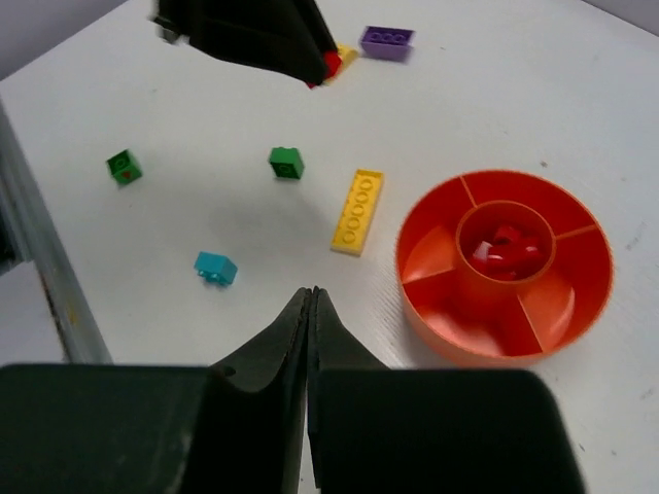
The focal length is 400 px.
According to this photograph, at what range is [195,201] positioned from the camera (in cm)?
48.6

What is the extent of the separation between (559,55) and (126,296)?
22.64 inches

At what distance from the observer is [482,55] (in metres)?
0.494

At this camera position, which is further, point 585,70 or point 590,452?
point 585,70

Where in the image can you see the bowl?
(463,345)

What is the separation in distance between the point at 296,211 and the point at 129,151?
0.245 metres

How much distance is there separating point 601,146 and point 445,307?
24.7 centimetres

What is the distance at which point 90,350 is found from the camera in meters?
0.432

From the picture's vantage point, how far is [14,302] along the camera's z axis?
1.541 feet

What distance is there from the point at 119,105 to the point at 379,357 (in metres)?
0.523

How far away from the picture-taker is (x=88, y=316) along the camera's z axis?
45.2cm

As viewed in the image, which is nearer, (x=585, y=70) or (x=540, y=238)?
(x=540, y=238)

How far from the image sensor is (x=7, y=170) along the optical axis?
1.905 feet

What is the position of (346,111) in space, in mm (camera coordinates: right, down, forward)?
(20, -175, 498)

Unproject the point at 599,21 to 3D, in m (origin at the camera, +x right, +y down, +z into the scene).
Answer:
(0.325, -0.279, 0.480)

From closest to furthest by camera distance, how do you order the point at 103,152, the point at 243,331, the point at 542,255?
the point at 542,255, the point at 243,331, the point at 103,152

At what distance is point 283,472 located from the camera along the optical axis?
0.233ft

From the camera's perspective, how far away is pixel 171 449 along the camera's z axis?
30 millimetres
